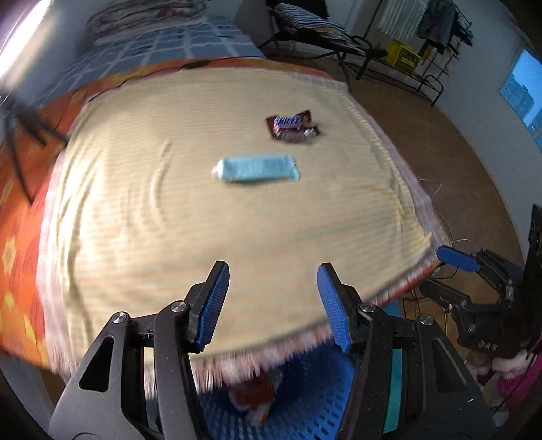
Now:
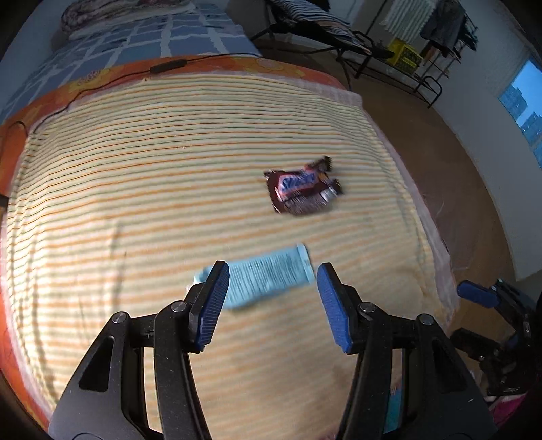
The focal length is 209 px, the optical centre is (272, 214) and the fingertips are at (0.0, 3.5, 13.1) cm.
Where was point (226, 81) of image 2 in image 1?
[240, 73]
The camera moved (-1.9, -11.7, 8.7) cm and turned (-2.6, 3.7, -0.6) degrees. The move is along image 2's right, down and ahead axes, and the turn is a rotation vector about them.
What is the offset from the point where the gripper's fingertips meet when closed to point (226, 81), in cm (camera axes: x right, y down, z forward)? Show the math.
In image 1: (240, 73)
Lens distortion: too large to triangulate
Depth ≈ 25.5 cm
Right of the camera ≈ -6.6 cm
Down from the camera ≈ -19.3 cm
From the fingertips = (right, down, depth) - fingertips = (-6.6, -19.3, 25.5) - (0.0, 3.5, 13.1) = (-6.6, -22.8, 12.4) cm
Would closing now pinch that exact spot? no
